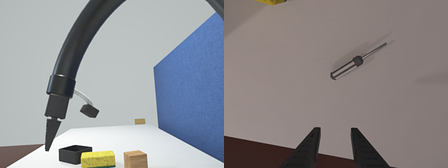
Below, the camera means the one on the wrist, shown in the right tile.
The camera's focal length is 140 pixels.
the screwdriver located at (351, 64) z-depth = 162 millimeters.
viewer distance to pixel (346, 147) = 283 millimeters.
pixel (236, 30) depth estimate = 149 millimeters.
farther item, pixel (255, 159) vs pixel (343, 55) = Pixel (255, 159).
depth at pixel (342, 99) = 208 millimeters.
camera-nearest of pixel (372, 104) and pixel (288, 131) = Pixel (372, 104).
